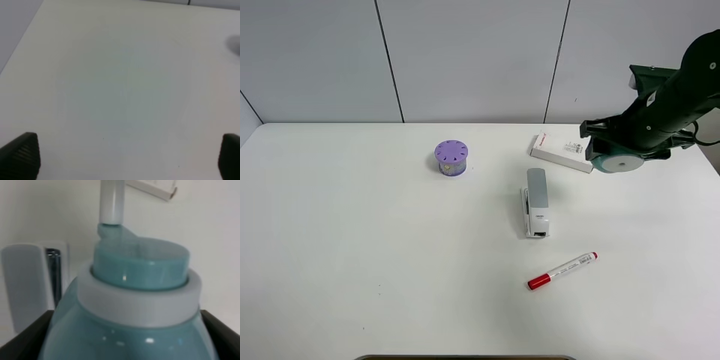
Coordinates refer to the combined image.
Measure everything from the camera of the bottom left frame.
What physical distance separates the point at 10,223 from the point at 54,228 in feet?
0.20

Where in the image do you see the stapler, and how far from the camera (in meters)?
[28, 281], 0.219 meters

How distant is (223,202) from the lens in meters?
0.28

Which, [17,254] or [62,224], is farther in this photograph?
[62,224]

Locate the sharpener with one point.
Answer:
(136, 307)

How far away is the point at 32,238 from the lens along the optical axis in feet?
0.98

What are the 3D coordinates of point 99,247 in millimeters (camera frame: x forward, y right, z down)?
(286, -24, -30)

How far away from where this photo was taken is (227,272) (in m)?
0.28

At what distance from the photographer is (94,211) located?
290mm

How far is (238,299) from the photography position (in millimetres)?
274

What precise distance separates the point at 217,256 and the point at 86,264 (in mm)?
161

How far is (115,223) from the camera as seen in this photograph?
0.29 meters

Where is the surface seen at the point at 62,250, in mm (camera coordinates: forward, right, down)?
(291, -73, -27)

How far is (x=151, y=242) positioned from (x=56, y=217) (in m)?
0.13

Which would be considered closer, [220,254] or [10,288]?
[10,288]

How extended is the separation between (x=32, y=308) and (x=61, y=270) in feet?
0.24

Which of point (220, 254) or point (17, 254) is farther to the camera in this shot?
point (220, 254)

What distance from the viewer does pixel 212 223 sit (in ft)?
0.91

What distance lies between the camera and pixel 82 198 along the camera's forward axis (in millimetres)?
291
